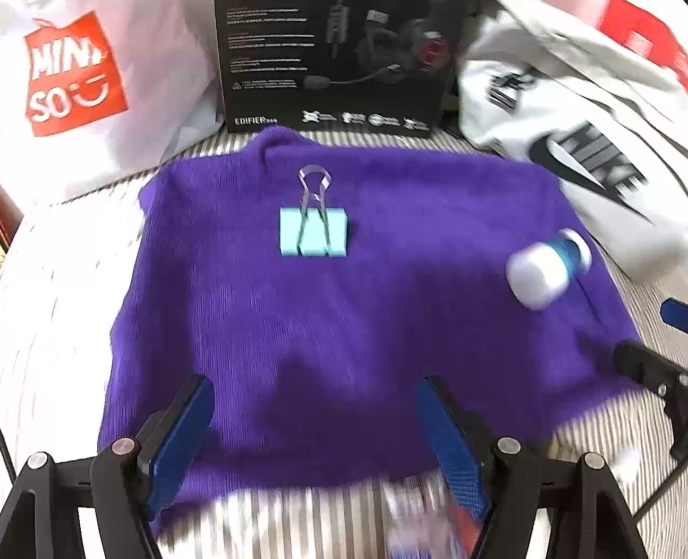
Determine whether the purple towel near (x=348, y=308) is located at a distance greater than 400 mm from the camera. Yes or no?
No

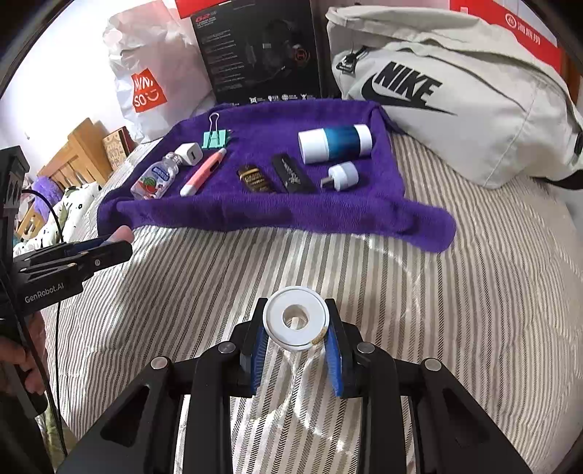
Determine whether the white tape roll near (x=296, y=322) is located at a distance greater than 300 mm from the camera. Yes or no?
No

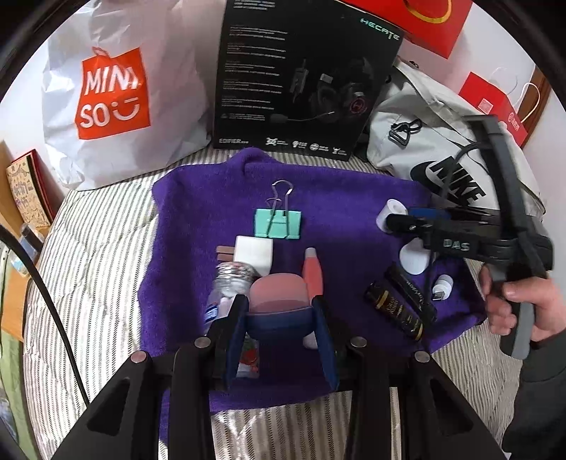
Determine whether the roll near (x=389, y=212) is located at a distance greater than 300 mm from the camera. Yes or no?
No

